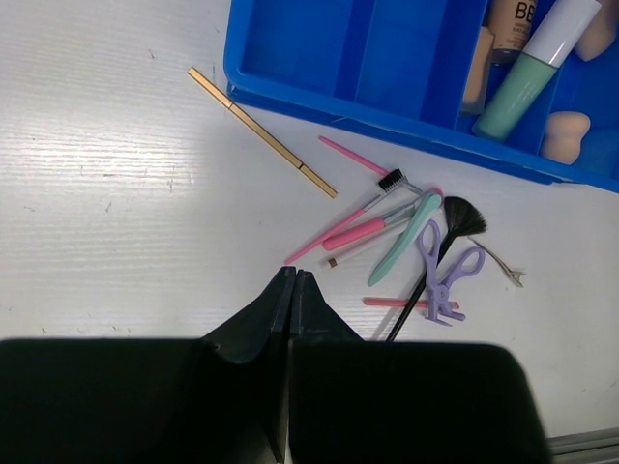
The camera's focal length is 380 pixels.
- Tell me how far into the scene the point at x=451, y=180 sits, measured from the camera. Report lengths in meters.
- 0.362 meters
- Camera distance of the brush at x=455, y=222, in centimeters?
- 36.9 centimeters
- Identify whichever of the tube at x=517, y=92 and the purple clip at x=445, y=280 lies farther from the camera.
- The purple clip
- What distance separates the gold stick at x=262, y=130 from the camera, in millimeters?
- 310 millimeters
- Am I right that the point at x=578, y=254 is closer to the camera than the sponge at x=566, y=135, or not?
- No
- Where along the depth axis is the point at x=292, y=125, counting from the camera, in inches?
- 12.5 inches
